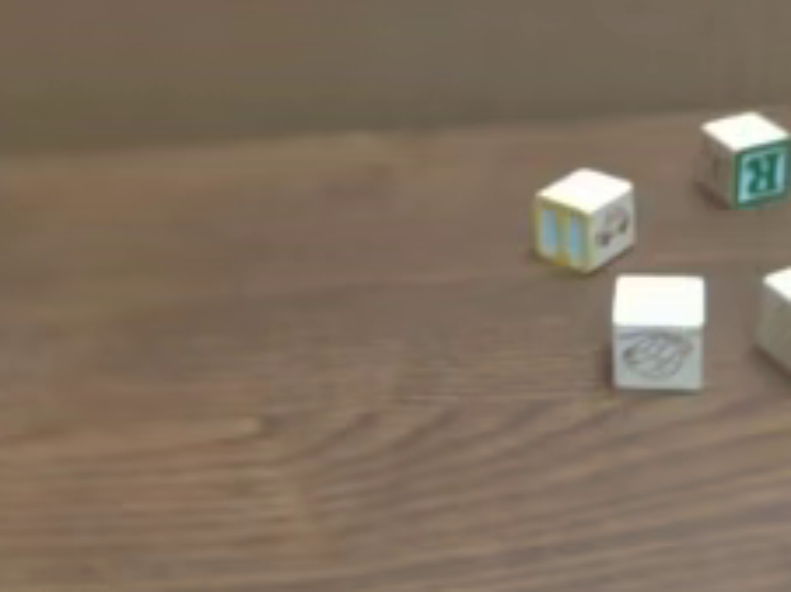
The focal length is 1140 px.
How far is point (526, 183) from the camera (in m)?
0.553
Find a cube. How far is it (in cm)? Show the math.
Position in the image: (656, 299)
Endpoints: (659, 278), (659, 390)
Size in pixels = 390 - 278 = 112 px
Physical size: about 3.9 cm
Depth = focal length * physical size / size in pixels = 1140 * 3.9 / 112 = 39.7 cm
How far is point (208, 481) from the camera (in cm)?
37.7
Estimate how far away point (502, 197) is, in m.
0.540
